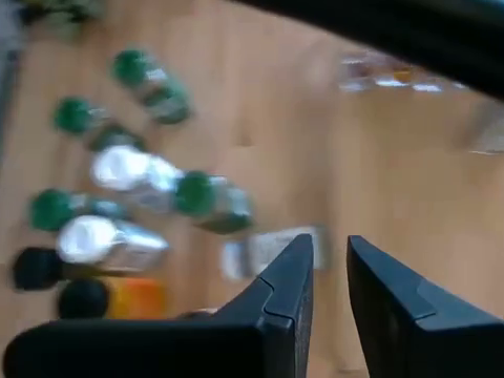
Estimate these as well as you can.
Rejecting the object shown higher in the frame, which of the white-topped jar at (132, 172) or the green-lidded jar at (159, 90) would be chosen?
the white-topped jar
Would the test x > width / 2 evaluate to true for the green jar at (58, 205)?
no
In a per-half count of items, which half's total, left or right, does the green-lidded jar at (159, 90) add to?
left
If the arm must grab whichever item is horizontally nearer the left edge of the image, which does it take, the green jar at (58, 205) or the green-lidded jar at (159, 90)?
the green jar
Is it true that the white-topped jar at (132, 172) is anywhere but the left half of the image?
no
